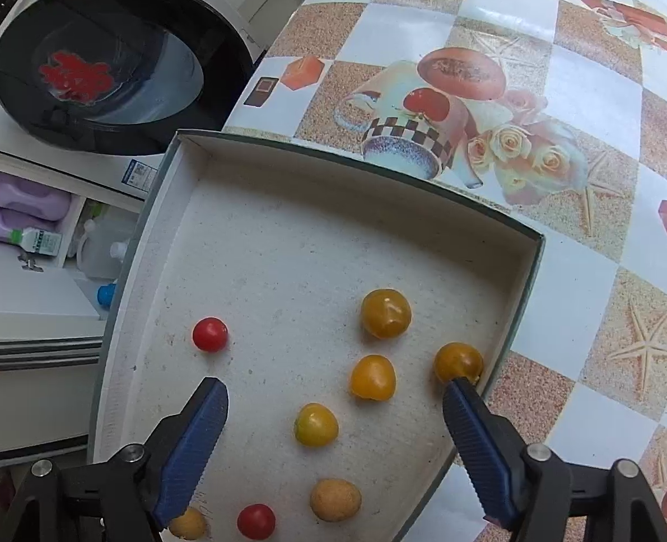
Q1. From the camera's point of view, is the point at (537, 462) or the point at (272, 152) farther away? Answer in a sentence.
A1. The point at (272, 152) is the more distant one.

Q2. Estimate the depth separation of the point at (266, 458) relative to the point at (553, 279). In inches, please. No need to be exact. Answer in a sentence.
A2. The gap is 1 inch.

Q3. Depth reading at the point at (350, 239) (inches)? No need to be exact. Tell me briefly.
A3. 7 inches or so.

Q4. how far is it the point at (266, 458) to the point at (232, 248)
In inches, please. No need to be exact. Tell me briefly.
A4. Approximately 5 inches.

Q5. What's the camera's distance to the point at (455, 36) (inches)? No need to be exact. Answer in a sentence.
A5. The camera is 7 inches from the point at (455, 36).

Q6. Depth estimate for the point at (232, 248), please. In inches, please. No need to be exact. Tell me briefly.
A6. About 8 inches.

